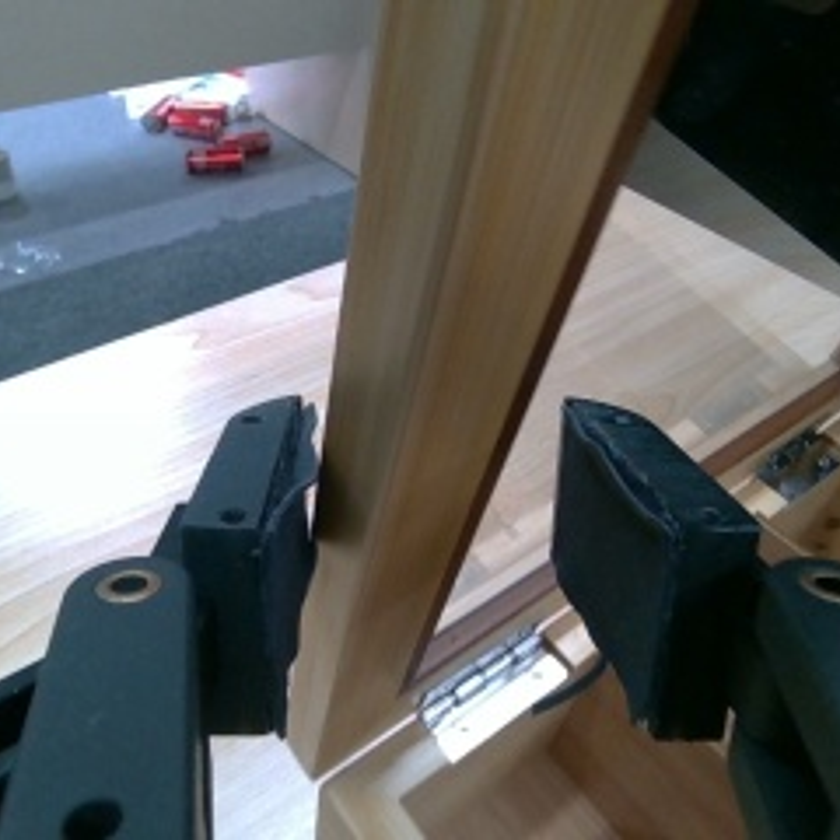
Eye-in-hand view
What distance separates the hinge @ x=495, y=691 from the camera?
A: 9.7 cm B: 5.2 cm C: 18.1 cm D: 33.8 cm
C
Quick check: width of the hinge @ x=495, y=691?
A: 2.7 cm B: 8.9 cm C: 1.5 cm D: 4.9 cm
C
